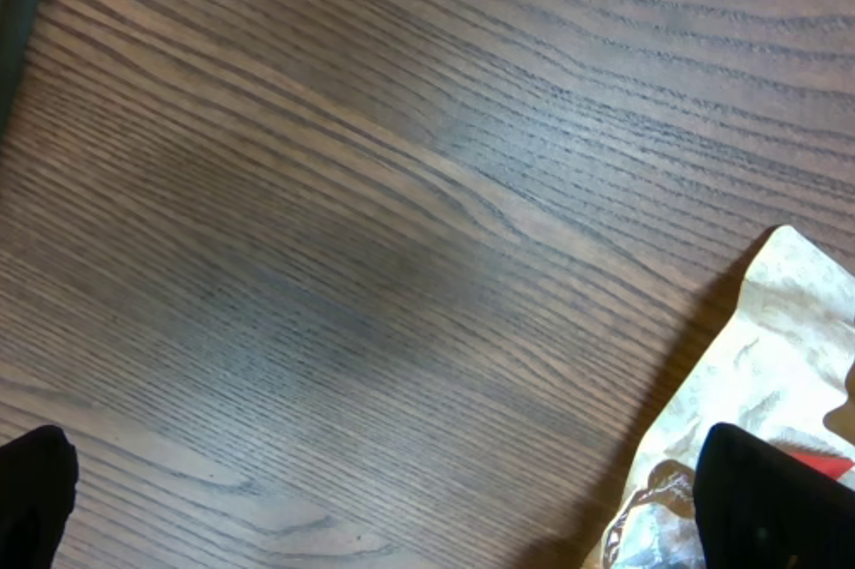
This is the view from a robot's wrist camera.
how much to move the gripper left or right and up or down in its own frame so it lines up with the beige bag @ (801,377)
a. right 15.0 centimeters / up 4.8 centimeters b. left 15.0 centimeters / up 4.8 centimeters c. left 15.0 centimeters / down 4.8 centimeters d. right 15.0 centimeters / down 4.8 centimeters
d. right 15.0 centimeters / down 4.8 centimeters
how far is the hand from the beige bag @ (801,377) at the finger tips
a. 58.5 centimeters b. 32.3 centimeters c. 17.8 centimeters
c. 17.8 centimeters
